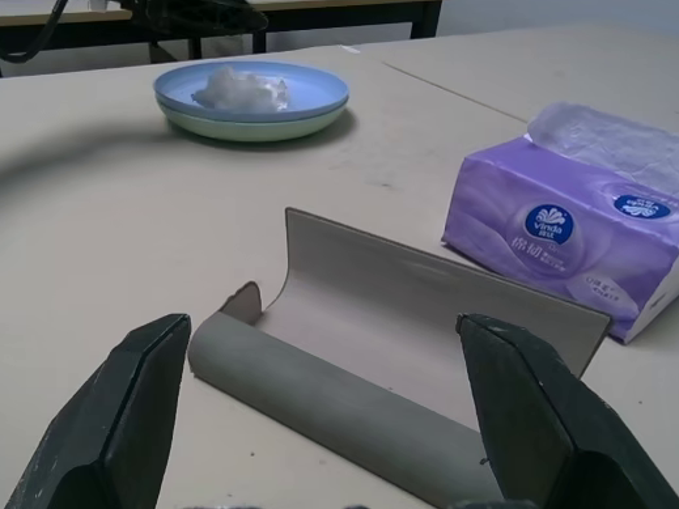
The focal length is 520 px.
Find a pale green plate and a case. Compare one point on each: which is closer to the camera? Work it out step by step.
Pale green plate: pixel (253, 126), depth ~ 44.8 cm
Case: pixel (383, 336), depth ~ 26.8 cm
Comparison: 26.8 < 44.8
Answer: case
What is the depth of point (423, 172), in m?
0.44
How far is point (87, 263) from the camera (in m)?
0.32
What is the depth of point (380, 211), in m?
0.38
